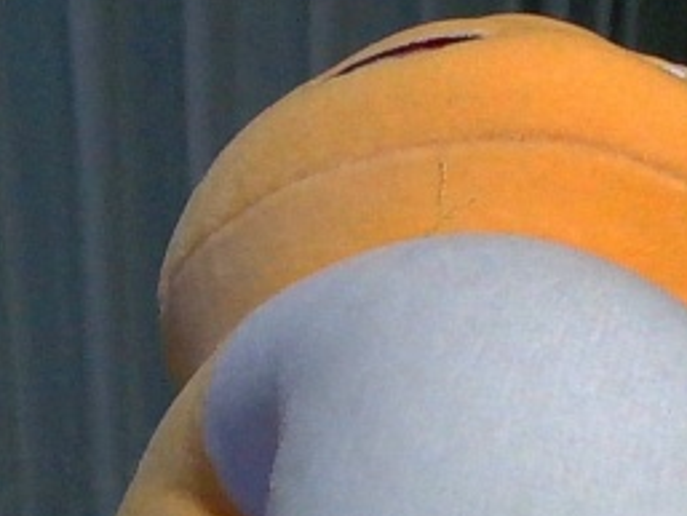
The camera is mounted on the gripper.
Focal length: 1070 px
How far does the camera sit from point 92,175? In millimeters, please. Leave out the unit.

1153

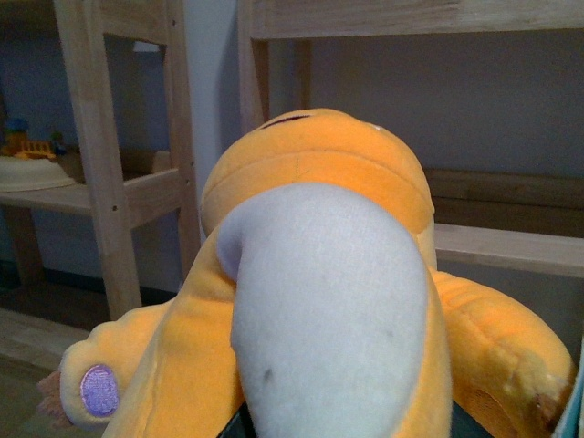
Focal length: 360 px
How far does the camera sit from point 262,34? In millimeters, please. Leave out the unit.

510

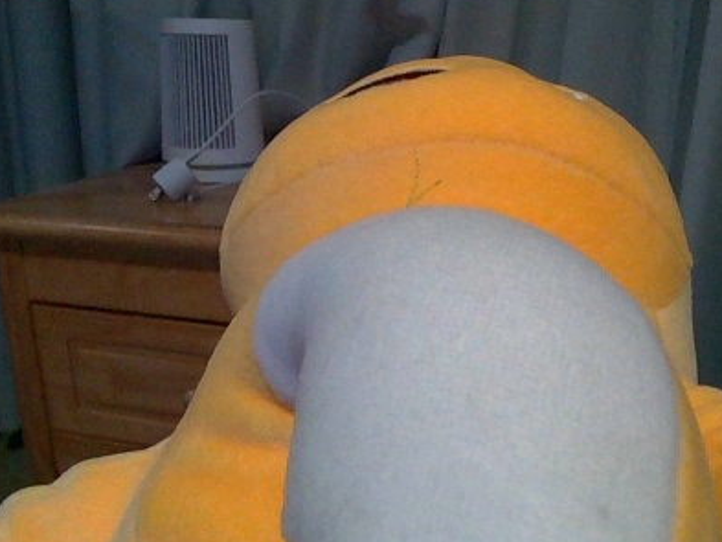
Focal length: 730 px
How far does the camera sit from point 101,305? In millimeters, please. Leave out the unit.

900

